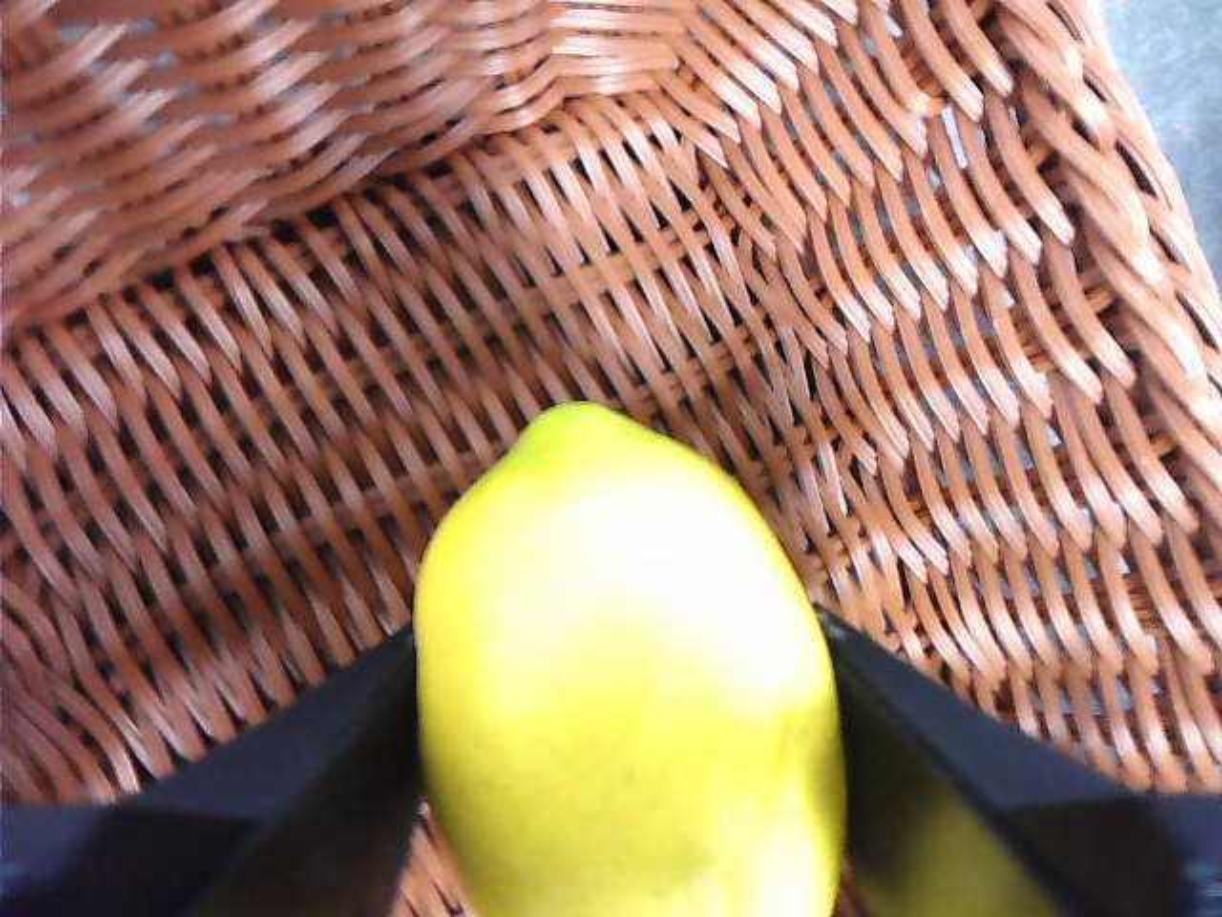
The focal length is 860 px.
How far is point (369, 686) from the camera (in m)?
0.103
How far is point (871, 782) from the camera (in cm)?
10.6
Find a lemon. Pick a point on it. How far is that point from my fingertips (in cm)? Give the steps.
Where the fingertips would meet: pixel (625, 634), depth ~ 13.3 cm
Lemon: pixel (632, 667), depth ~ 9.2 cm
Ahead = object depth - fingertip depth = 9.2 - 13.3 = -4.1 cm
Right of the fingertips ~ 0.1 cm
Down from the fingertips ~ -0.5 cm
Distance = sqrt(ahead**2 + right**2 + down**2) = sqrt((-4.1)**2 + 0.1**2 + (-0.5)**2) = 4.1 cm
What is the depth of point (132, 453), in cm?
14.0
